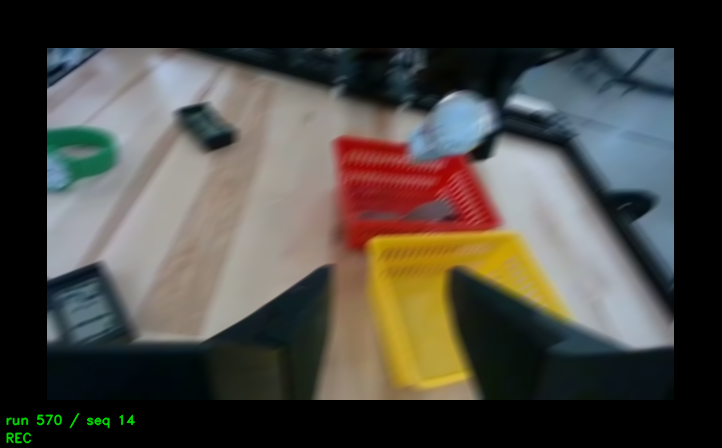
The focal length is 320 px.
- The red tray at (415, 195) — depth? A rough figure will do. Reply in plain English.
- Looks like 38 cm.
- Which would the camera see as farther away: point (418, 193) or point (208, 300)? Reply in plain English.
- I'd go with point (418, 193).
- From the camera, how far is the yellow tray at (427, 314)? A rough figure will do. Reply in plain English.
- About 29 cm.
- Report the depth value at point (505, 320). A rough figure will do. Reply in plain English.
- It's about 7 cm away.
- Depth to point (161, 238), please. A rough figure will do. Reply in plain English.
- The depth is 27 cm.
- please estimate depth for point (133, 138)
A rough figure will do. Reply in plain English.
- Close to 33 cm.
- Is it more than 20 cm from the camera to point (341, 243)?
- Yes.
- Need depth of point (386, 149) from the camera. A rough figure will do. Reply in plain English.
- 34 cm, roughly.
